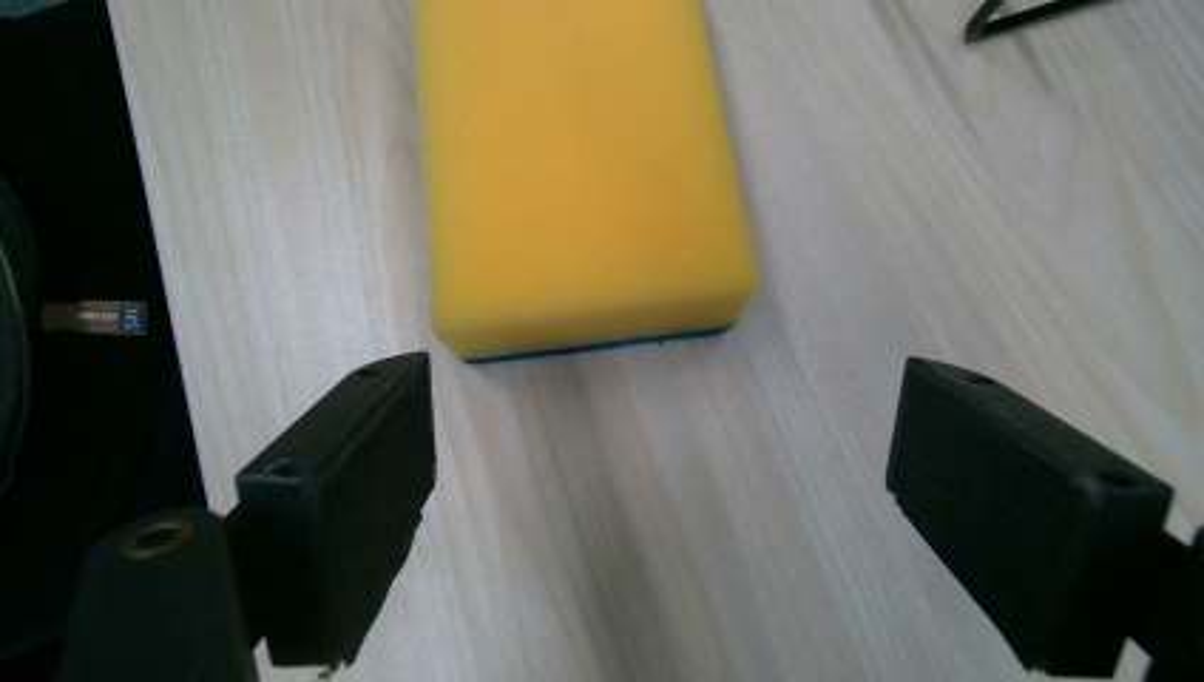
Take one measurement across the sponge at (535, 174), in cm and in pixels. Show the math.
Physical span: about 6.9 cm
Endpoints: (423, 182), (735, 161)
Span in pixels = sqrt((735 - 423)^2 + (182 - 161)^2) = 313 px
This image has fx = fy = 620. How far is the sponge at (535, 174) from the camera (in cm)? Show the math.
Distance = focal length * physical span / span in pixels = 620 * 6.9 / 313 = 13.7 cm
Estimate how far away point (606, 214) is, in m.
0.132
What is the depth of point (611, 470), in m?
0.153
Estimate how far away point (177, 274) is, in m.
0.164
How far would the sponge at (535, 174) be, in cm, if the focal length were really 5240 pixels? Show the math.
Distance = focal length * physical span / span in pixels = 5240 * 6.9 / 313 = 115.5 cm
